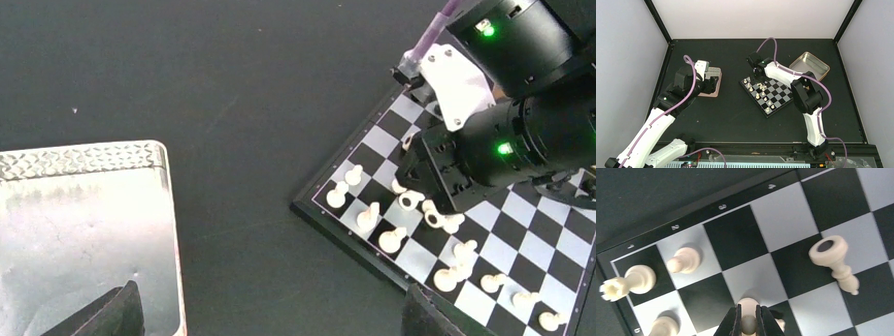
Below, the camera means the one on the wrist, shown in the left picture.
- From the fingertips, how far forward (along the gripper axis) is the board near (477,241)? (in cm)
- Roughly 25.7 cm ahead of the tips.
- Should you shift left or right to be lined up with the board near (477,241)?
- Right!
